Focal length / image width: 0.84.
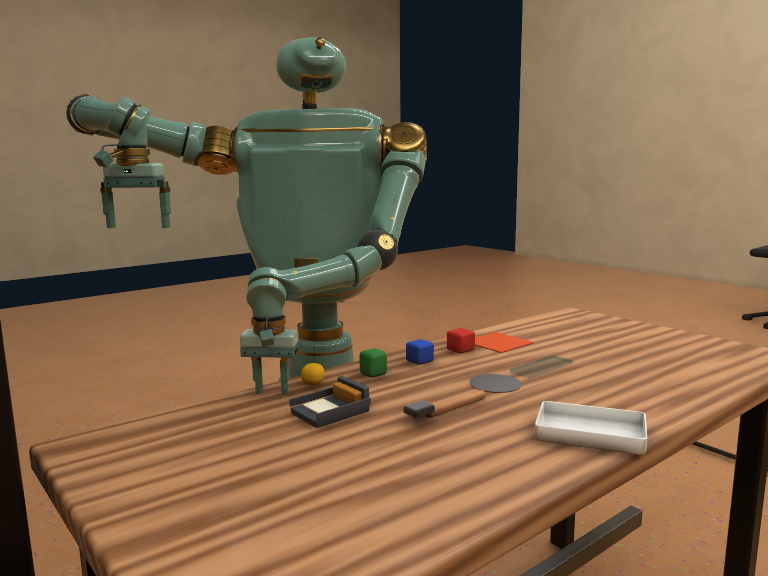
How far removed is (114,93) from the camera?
284.12 inches

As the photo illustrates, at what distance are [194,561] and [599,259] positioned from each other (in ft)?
23.078

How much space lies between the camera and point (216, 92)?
7.955 m

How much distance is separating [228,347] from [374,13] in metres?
6.579

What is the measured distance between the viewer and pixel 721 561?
2.039m

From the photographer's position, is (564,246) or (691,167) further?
(564,246)

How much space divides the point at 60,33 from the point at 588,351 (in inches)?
278.38

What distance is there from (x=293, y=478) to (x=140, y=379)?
305.0 cm

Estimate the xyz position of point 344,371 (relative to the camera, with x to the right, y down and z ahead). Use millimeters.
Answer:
(-90, 191, 1485)

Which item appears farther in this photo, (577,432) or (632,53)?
(632,53)

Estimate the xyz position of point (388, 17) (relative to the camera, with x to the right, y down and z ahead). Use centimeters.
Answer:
(6.5, -392.5, 941.2)

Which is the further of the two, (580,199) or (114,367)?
(580,199)

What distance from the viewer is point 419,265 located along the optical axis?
24.474 ft

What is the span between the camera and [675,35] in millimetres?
6292

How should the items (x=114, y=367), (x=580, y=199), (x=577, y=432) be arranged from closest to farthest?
(x=577, y=432)
(x=114, y=367)
(x=580, y=199)

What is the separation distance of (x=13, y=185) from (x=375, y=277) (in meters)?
3.876

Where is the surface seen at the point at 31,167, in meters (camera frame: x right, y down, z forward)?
(-3.701, -1.265, 6.811)

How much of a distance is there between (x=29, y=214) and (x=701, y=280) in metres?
6.946

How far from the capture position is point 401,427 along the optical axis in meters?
1.178

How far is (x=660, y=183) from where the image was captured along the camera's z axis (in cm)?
661.1

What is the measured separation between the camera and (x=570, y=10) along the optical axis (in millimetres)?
7134

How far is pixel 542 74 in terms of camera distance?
752.8 cm

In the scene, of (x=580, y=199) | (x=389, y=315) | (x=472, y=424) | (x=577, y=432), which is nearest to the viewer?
(x=577, y=432)
